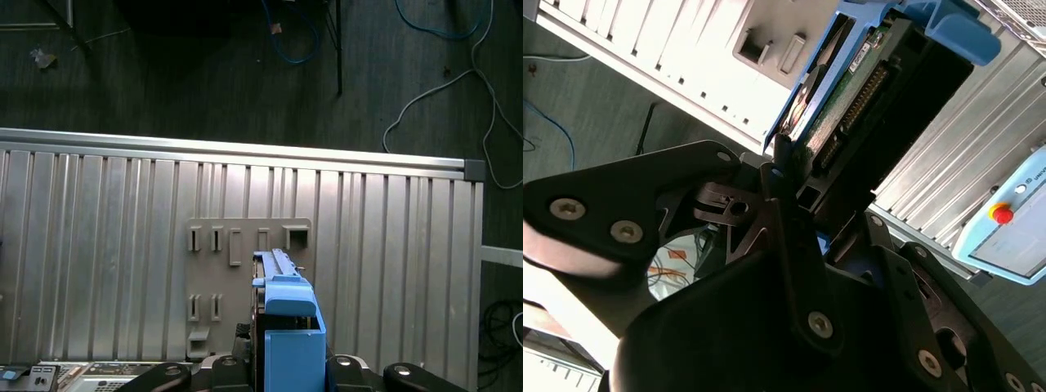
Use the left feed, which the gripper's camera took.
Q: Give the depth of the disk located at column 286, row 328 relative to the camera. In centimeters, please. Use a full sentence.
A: The distance between the lens and the disk located at column 286, row 328 is 10.8 centimeters.
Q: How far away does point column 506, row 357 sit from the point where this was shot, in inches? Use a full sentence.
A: Relative to the camera, point column 506, row 357 sits at a depth of 55.9 inches.
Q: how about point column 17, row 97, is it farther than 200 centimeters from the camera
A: nope
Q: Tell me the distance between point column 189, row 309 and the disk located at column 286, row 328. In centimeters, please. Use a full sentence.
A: The Euclidean distance from point column 189, row 309 to the disk located at column 286, row 328 measures 43.5 centimeters.
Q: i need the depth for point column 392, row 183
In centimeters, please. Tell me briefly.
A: The depth of point column 392, row 183 is 55.8 centimeters.
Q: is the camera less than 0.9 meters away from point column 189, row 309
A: yep
